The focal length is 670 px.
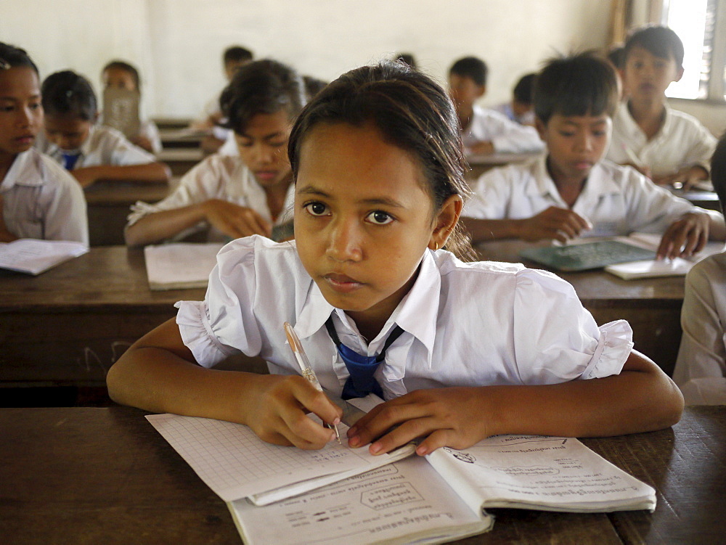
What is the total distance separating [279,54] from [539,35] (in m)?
2.91

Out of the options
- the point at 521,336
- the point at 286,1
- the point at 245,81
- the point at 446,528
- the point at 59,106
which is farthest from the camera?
the point at 286,1

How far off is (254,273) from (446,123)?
37cm

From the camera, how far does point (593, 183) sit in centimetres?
222

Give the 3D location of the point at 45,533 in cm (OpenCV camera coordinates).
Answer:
(-30, 25, 63)

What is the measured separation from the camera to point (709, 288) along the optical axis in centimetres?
131

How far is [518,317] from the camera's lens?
95cm

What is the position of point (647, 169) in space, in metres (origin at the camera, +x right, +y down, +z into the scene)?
(1.27, -0.46, 2.98)

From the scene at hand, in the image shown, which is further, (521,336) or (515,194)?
(515,194)

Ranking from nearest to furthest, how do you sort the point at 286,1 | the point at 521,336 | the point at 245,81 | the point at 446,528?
the point at 446,528 → the point at 521,336 → the point at 245,81 → the point at 286,1

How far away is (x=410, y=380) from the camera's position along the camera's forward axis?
3.35 ft

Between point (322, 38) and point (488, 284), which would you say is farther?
point (322, 38)

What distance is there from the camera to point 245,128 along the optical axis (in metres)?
2.02

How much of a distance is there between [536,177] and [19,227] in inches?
68.7

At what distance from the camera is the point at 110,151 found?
3.51 m

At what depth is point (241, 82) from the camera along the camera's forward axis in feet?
6.79

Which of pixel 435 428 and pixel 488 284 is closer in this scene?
pixel 435 428

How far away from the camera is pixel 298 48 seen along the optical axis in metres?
7.30

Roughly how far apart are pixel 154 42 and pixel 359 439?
284 inches

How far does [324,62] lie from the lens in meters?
7.38

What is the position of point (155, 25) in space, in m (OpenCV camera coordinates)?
(-2.19, -2.60, 7.05)

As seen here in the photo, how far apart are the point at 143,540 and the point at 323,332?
1.52 feet

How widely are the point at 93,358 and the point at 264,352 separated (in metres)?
0.57
